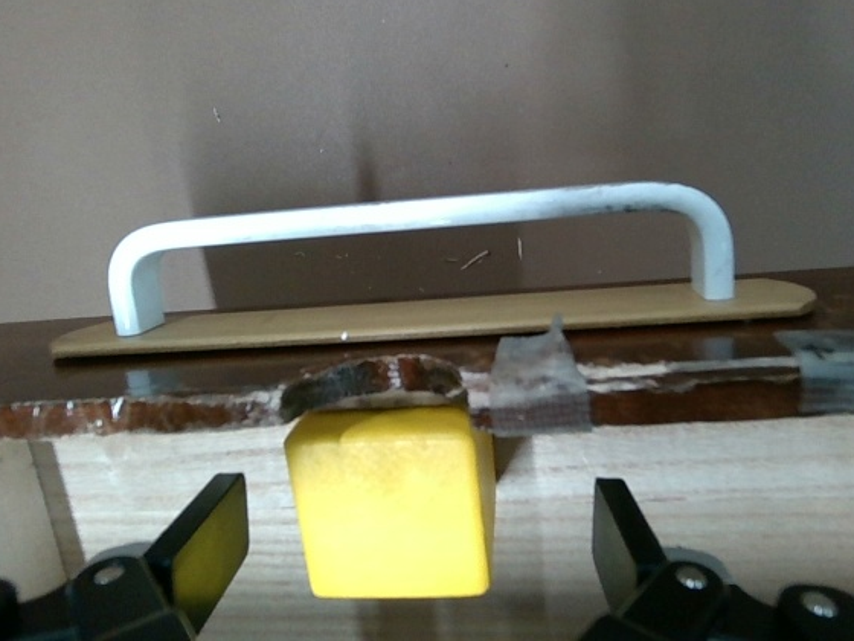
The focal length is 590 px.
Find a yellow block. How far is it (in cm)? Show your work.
Position in the image: (394, 484)
Endpoints: (387, 410), (396, 598)
Size in pixels = √((396 − 387)² + (598 − 410)²) = 188 px
Real size ≈ 5.2 cm
Depth = focal length × real size / size in pixels = 590 × 5.2 / 188 = 16.3 cm
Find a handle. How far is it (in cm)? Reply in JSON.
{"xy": [133, 267], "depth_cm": 16.2}
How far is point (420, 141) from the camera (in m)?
0.295
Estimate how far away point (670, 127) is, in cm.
28.2
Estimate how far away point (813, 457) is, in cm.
18.9
